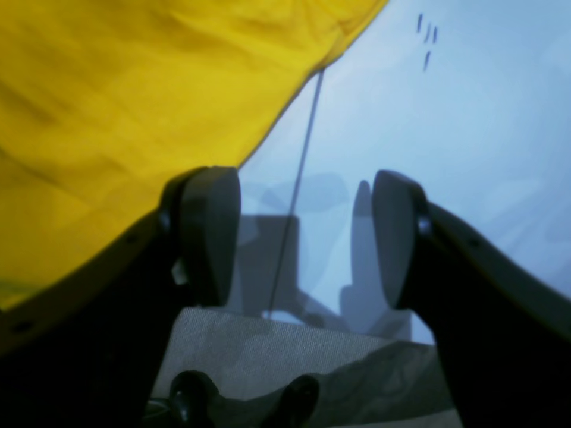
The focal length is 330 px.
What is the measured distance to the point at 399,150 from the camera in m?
0.127

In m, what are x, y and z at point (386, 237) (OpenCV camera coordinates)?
(0.032, 0.007, 0.101)

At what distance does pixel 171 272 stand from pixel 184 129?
5.8 centimetres

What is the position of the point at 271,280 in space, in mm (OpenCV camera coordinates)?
(-6, 28, 139)

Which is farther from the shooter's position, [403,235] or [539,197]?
[539,197]

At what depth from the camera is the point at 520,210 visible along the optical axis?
135 millimetres

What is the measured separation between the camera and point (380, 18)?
115 mm

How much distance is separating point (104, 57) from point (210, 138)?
0.144 feet

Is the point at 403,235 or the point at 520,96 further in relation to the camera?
the point at 520,96

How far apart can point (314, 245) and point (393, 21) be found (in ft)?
0.293

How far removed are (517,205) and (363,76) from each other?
0.086 meters

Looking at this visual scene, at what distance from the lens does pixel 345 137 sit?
12.6 cm

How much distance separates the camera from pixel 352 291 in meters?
0.142

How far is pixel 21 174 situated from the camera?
0.124 m

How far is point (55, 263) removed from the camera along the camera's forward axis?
13.3 centimetres

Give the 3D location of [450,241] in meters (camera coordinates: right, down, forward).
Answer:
(0.038, 0.006, 0.074)

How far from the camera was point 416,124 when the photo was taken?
0.125 metres

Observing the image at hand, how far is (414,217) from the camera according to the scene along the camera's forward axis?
0.261 ft

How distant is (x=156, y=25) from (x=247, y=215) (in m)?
0.073
